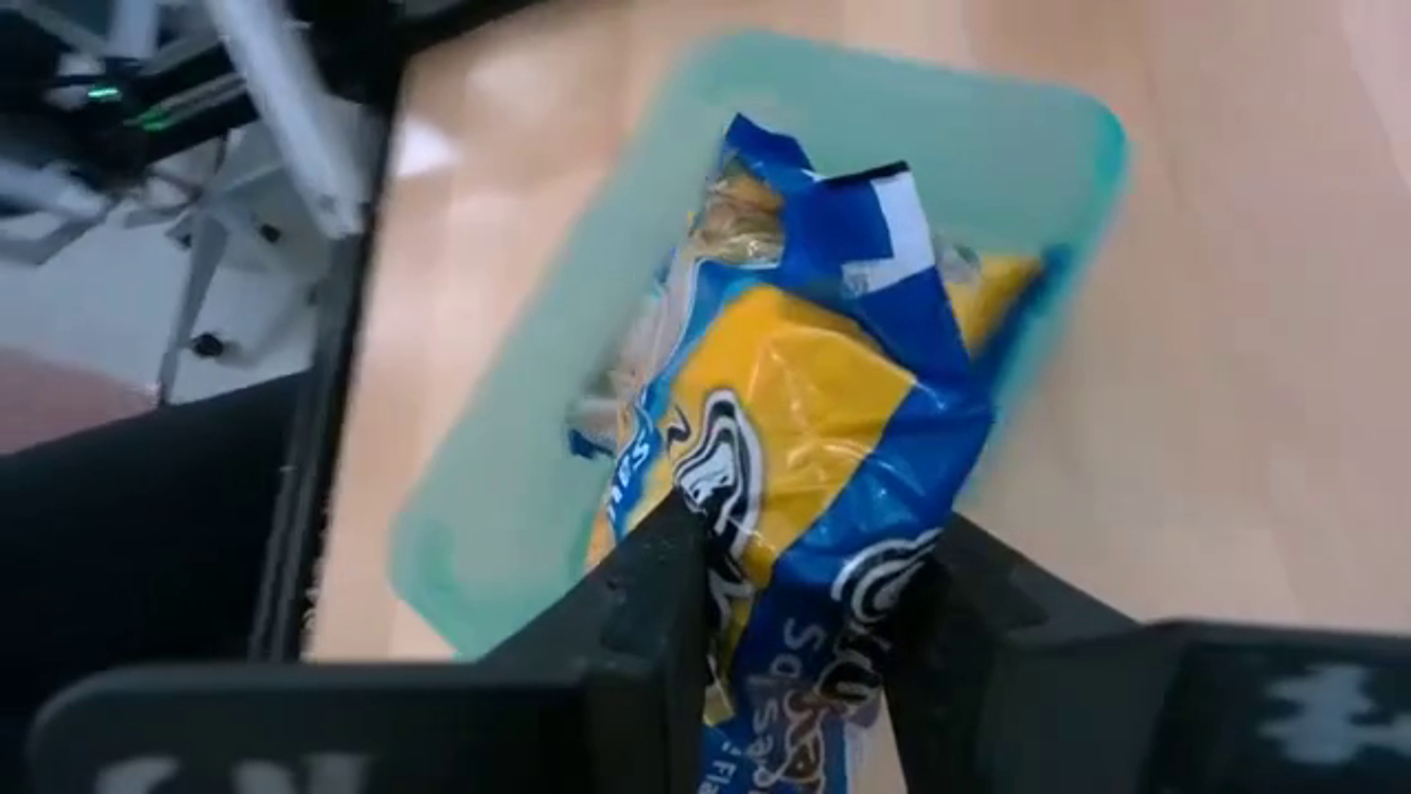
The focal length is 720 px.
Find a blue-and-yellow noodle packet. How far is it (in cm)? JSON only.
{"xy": [805, 417], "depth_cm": 8.3}
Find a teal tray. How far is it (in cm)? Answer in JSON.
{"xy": [1010, 144], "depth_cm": 23.5}
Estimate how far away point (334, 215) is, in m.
0.360
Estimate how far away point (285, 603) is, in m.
0.299
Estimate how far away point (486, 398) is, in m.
0.296
